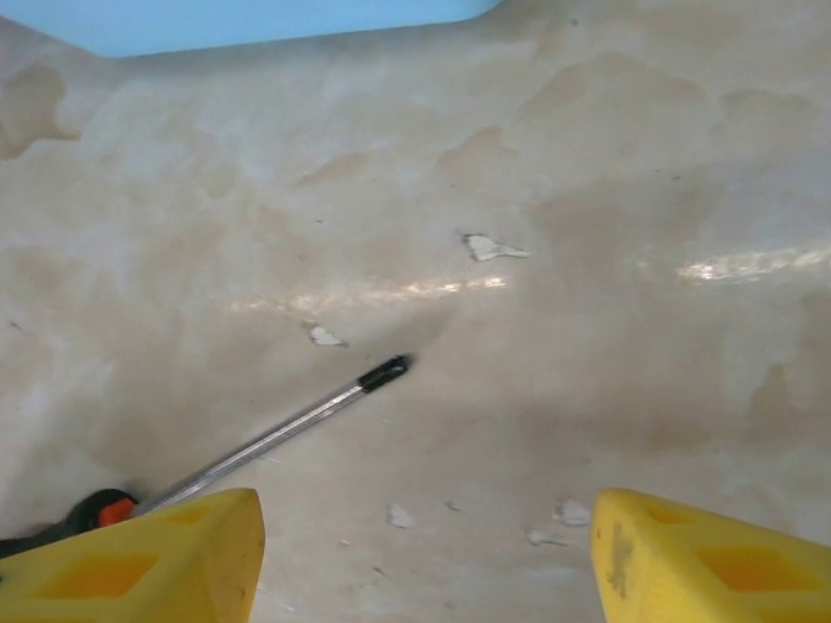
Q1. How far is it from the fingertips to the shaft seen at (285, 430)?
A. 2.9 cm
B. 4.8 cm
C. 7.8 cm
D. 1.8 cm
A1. C

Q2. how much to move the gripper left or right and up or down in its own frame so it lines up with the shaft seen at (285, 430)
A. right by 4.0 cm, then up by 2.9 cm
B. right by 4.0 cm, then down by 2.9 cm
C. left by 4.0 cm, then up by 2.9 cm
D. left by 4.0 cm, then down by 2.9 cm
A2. D

